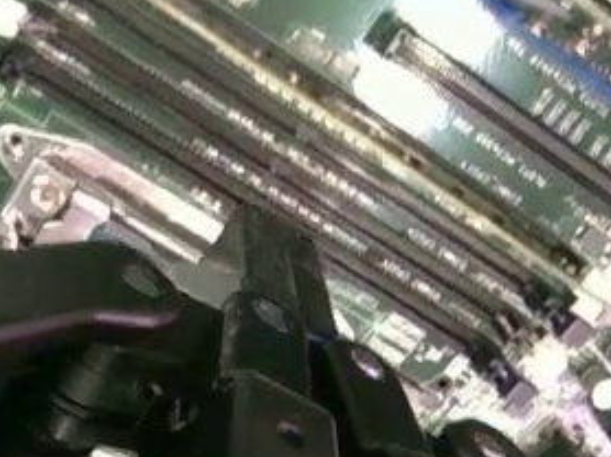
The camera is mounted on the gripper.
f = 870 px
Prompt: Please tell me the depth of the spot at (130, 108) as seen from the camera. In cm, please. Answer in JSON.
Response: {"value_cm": 20}

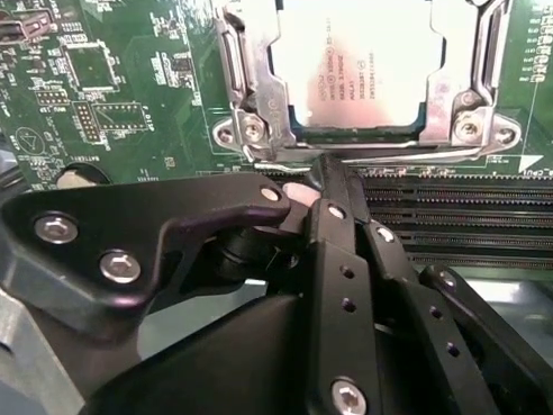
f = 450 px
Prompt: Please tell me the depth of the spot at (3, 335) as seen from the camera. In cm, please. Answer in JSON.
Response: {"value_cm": 7}

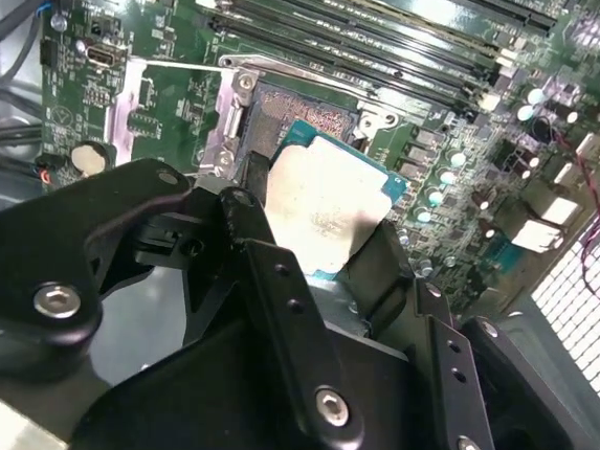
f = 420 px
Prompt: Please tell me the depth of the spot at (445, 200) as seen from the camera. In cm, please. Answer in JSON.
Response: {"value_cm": 26}

